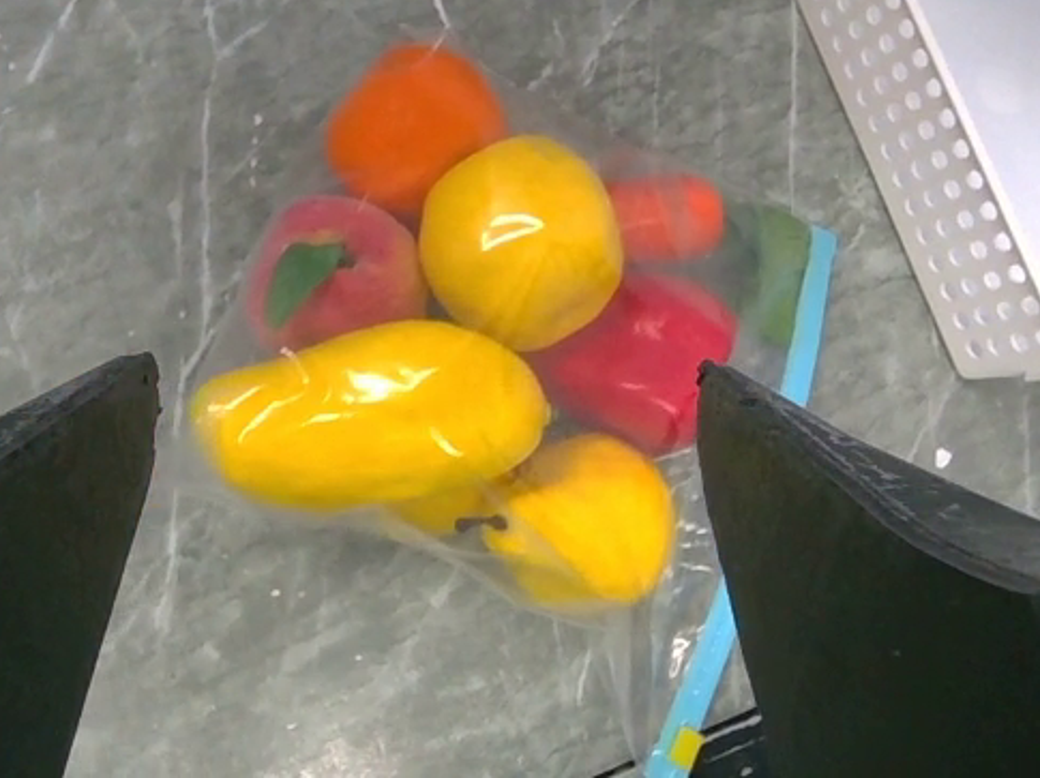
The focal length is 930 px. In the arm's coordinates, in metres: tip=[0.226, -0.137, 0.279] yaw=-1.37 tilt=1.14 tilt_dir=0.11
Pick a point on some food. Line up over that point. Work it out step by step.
Food: at (520, 221)
Where the gripper would land: (349, 438)
Error right in the image ≈ 0.056 m
Error up in the image ≈ 0.075 m
Image right, in the arm's axes = (cos(yaw), sin(yaw)) = (cos(-1.37), sin(-1.37)) = (0.199, -0.980)
Image up, in the arm's axes = (-sin(yaw), cos(yaw)) = (0.980, 0.199)
Move = error right × image right + error up × image up = 0.056 × (0.199, -0.980) + 0.075 × (0.980, 0.199) = (0.085, -0.040) m
Goal = tip + move = (0.226, -0.137) + (0.085, -0.040) = (0.311, -0.177) m
Distance to move = √(0.085² + (-0.040)²) = 0.094 m
Already lined up (within 0.02 m)? 0.094 ≥ 0.02, so no
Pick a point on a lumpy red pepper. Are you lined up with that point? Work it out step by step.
Lumpy red pepper: at (620, 376)
Where the gripper would land: (349, 438)
Error right in the image ≈ 0.107 m
Error up in the image ≈ 0.028 m
Image right, in the arm's axes = (cos(yaw), sin(yaw)) = (cos(-1.37), sin(-1.37)) = (0.199, -0.980)
Image up, in the arm's axes = (-sin(yaw), cos(yaw)) = (0.980, 0.199)
Move = error right × image right + error up × image up = 0.107 × (0.199, -0.980) + 0.028 × (0.980, 0.199) = (0.049, -0.099) m
Goal = tip + move = (0.226, -0.137) + (0.049, -0.099) = (0.275, -0.236) m
Distance to move = √(0.049² + (-0.099)²) = 0.110 m
Lined up (within 0.02 m)? 0.110 ≥ 0.02, so no
